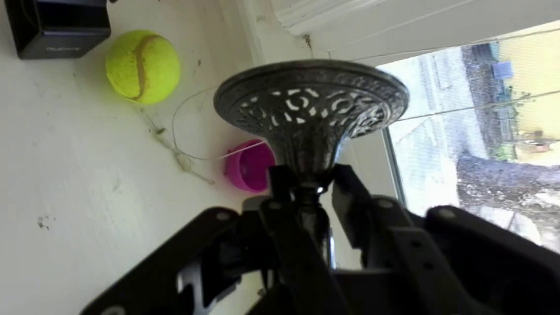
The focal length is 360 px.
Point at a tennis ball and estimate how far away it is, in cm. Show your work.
Pixel: (143, 66)
Endpoints: (111, 47), (175, 87)
Apparent size = sqrt((175 - 111)^2 + (87 - 47)^2) = 75 px
Physical size ≈ 6.5 cm
Distance from the camera = focal length * physical size / apparent size = 360 * 6.5 / 75 = 31.2 cm
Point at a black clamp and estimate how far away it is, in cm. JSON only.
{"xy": [67, 14], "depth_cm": 24.5}
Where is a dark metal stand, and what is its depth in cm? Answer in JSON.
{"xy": [318, 92], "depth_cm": 14.7}
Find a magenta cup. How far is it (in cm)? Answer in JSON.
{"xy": [249, 167], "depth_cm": 42.4}
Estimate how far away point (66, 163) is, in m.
0.303
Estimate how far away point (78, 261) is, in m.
0.302
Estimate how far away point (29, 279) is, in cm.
27.6
